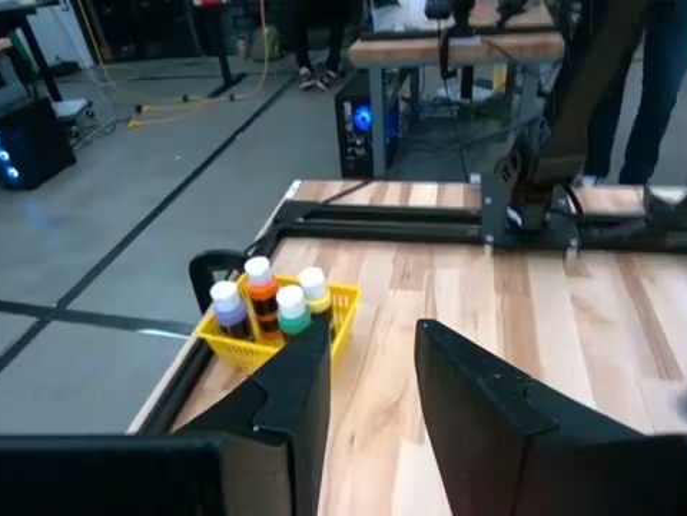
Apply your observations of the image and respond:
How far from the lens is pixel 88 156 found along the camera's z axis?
3.50 metres

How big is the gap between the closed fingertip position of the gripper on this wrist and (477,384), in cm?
3.9

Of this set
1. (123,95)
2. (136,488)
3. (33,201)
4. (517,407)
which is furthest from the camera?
(123,95)

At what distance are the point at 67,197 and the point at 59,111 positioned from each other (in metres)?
1.14

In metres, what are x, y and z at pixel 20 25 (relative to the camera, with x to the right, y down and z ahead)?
(-2.408, -1.735, 3.398)

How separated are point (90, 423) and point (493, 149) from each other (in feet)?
7.35

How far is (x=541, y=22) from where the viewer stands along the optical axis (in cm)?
178.4

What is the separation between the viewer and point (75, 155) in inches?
135.46

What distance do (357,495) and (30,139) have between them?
3.50 m

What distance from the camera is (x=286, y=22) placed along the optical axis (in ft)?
15.63

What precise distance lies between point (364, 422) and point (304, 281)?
150 millimetres

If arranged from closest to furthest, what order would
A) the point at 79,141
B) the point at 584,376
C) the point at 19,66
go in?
1. the point at 584,376
2. the point at 19,66
3. the point at 79,141

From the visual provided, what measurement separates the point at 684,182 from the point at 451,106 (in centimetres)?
130.7

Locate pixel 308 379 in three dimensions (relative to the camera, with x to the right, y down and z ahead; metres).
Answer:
(-0.006, 0.019, 0.074)

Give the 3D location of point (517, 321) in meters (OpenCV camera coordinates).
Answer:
(0.201, 0.074, 0.538)

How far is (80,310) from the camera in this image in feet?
6.55

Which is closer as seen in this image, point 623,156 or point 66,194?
point 623,156

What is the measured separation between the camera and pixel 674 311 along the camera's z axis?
0.53 meters

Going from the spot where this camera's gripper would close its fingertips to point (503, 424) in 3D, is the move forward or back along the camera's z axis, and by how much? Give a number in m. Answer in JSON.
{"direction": "back", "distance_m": 0.046}

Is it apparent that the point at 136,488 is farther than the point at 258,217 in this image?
No

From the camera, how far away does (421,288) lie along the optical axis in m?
0.60

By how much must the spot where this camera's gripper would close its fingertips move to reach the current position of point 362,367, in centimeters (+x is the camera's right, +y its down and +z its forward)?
(1.2, 9.9, 39.5)

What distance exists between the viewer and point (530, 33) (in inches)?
65.94

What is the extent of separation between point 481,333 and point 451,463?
469 mm

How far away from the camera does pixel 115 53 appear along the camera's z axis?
547.0cm

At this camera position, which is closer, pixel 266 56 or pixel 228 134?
pixel 228 134

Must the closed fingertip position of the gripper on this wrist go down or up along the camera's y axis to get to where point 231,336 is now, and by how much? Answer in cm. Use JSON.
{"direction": "down", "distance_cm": 6.3}
